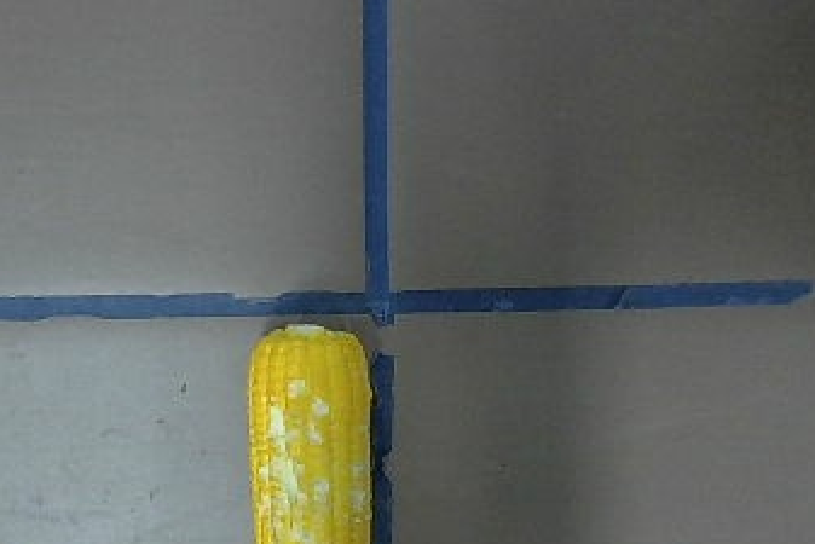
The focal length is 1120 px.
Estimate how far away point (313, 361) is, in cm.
43.4
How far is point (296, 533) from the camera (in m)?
0.444
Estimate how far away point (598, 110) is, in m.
0.461
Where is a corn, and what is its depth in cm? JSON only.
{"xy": [310, 395], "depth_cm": 43.3}
